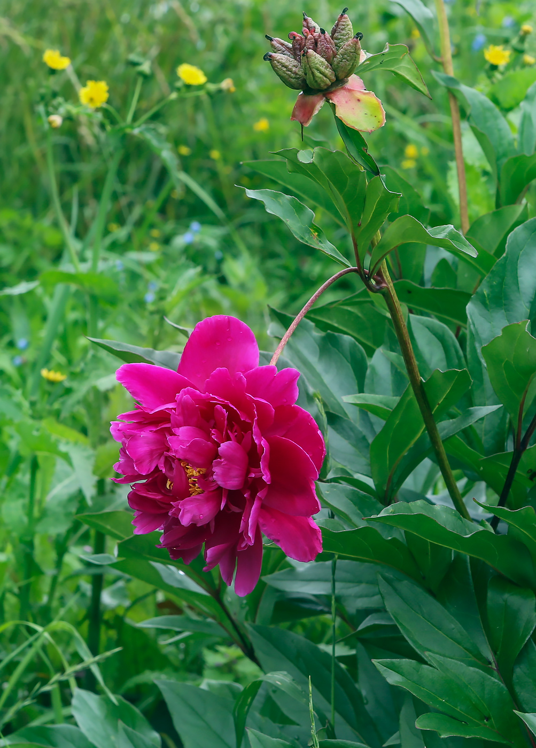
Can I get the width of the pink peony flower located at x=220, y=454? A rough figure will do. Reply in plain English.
From the image, the width of the pink peony flower located at x=220, y=454 is estimated at 5 inches.
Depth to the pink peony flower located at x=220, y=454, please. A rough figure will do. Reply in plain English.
The range from the camera to the pink peony flower located at x=220, y=454 is 17 inches.
